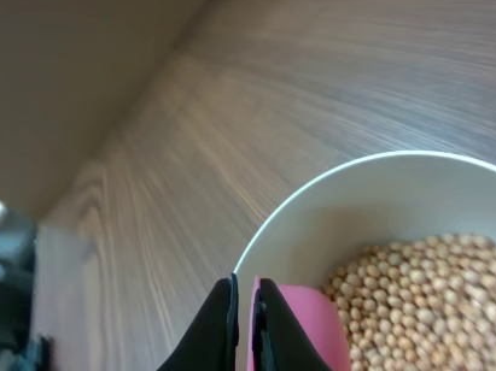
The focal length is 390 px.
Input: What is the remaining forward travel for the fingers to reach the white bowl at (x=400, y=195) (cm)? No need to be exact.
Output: 10 cm.
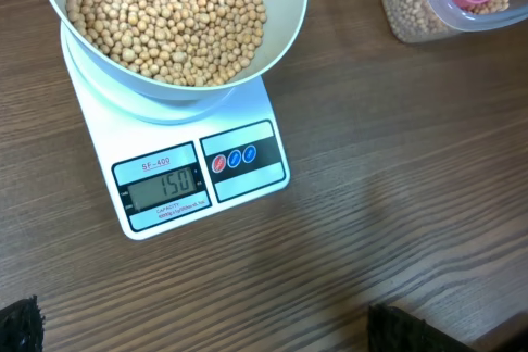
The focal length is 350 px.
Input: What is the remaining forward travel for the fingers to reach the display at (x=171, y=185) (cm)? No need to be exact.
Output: 19 cm.
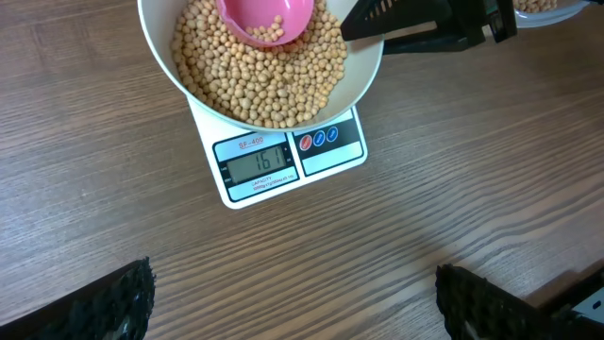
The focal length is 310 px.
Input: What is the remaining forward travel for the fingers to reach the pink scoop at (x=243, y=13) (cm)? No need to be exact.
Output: 21 cm.
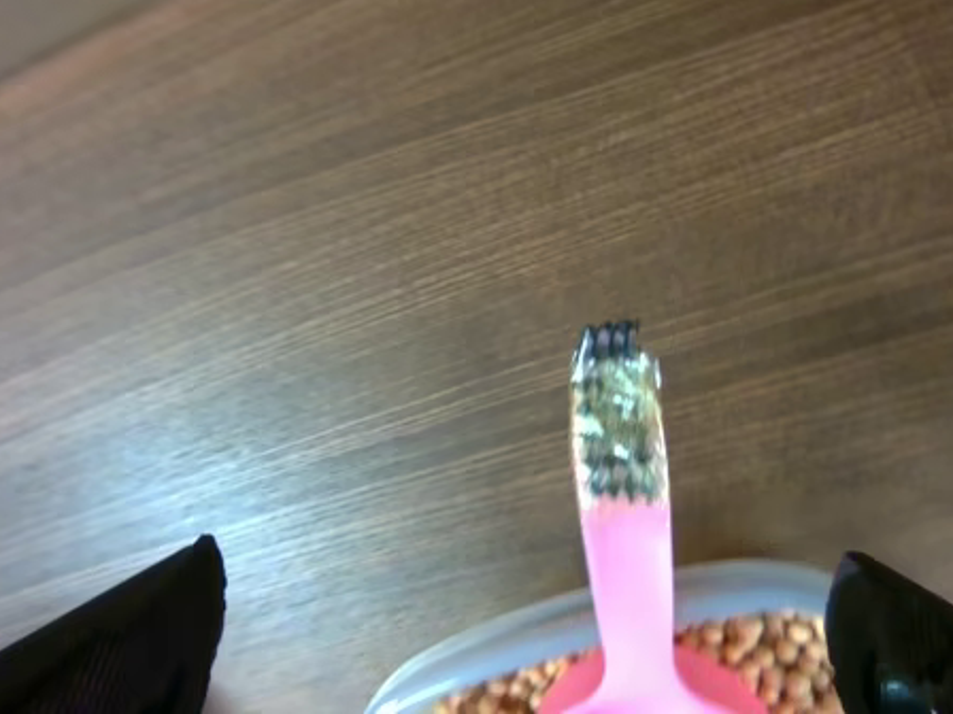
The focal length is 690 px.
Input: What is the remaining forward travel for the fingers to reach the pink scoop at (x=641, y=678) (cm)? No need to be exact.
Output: 5 cm.
